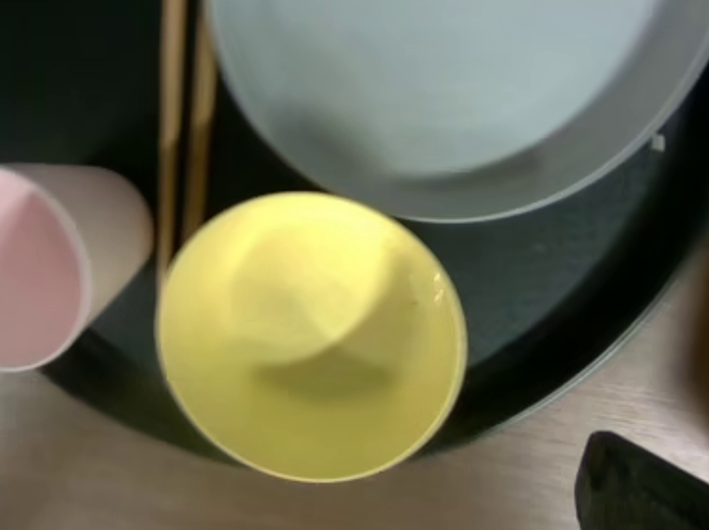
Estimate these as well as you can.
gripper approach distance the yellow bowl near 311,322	169 millimetres
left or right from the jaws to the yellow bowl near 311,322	Right
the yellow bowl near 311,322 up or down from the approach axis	Down
